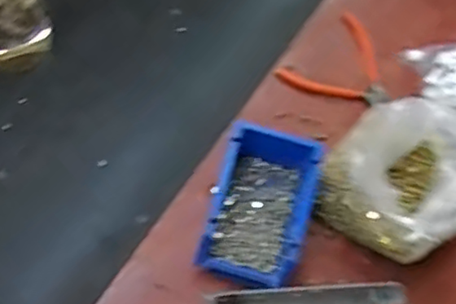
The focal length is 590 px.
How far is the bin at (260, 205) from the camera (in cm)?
64.6
